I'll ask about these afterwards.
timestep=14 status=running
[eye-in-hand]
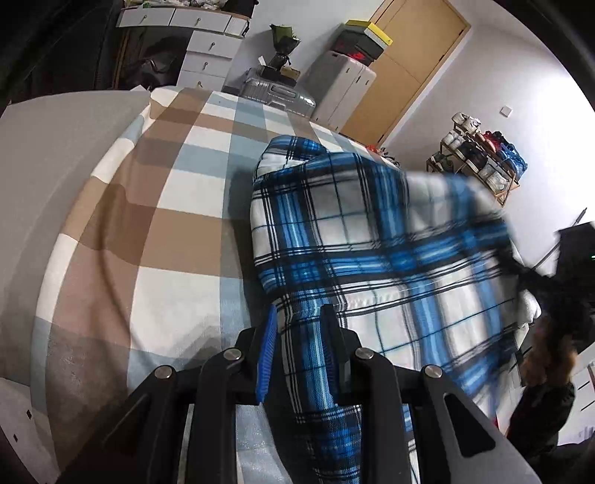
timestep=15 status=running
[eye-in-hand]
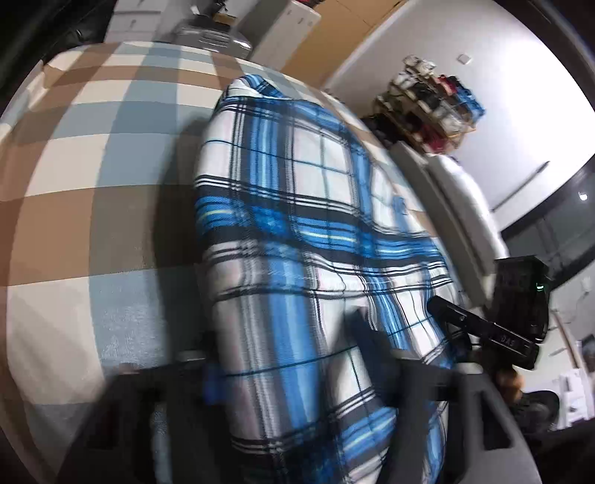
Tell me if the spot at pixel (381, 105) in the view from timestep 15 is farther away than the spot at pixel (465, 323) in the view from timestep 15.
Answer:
yes
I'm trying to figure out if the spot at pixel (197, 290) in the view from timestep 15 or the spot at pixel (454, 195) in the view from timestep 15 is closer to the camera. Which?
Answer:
the spot at pixel (197, 290) in the view from timestep 15
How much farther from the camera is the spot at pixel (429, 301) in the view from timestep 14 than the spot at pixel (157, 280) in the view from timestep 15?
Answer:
6.9 centimeters
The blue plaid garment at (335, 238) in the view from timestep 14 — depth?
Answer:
roughly 19.3 centimeters
